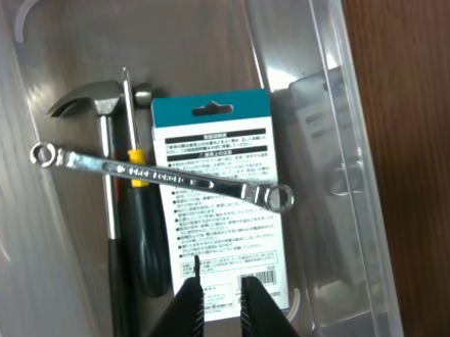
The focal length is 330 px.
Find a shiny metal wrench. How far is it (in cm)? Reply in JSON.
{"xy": [270, 195], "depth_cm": 21.6}
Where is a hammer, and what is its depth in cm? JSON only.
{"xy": [102, 93], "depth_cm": 21.0}
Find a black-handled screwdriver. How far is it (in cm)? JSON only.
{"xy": [147, 244], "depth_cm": 21.6}
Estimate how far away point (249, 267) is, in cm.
22.1
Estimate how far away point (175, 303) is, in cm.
7.7
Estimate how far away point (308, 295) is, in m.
0.256
